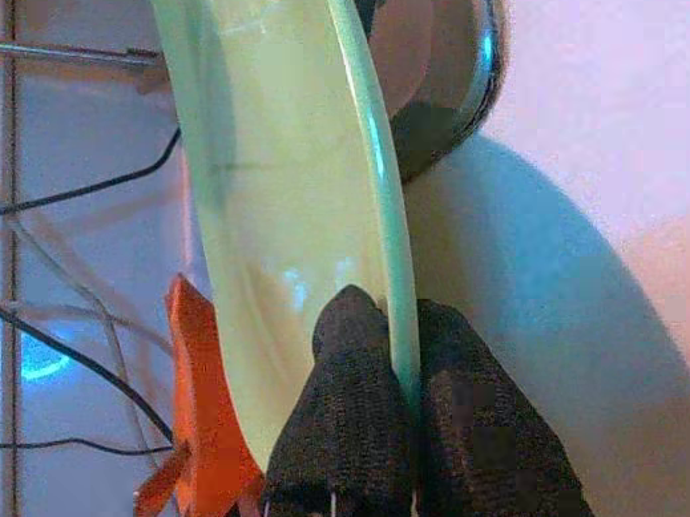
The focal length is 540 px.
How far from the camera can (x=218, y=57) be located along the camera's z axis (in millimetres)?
202

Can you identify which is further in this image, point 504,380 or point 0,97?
point 0,97

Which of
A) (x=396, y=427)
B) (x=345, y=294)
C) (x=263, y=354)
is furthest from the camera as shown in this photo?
(x=263, y=354)

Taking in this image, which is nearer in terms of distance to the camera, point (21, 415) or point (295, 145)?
point (295, 145)

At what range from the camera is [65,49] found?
20.07 inches

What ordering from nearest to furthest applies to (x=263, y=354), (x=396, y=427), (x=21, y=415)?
(x=396, y=427) → (x=263, y=354) → (x=21, y=415)

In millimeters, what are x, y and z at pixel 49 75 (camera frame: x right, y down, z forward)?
(-293, -182, 543)

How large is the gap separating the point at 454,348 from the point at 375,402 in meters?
0.01

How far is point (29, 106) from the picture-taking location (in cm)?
53.4

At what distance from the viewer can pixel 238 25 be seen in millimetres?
181

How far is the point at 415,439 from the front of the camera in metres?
0.07

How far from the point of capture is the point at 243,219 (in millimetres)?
217

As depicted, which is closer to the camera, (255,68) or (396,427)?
(396,427)

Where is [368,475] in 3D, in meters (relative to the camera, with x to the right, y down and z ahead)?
(0.003, 0.024, 0.059)

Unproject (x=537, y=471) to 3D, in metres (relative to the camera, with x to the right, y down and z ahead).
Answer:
(0.022, 0.024, 0.060)

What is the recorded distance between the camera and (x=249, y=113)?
193mm

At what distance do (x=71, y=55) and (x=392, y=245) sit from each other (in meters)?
0.54

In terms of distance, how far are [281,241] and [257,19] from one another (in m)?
0.07

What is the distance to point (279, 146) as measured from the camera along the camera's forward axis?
0.18m

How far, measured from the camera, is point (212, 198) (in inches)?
9.53

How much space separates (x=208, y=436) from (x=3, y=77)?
429 mm
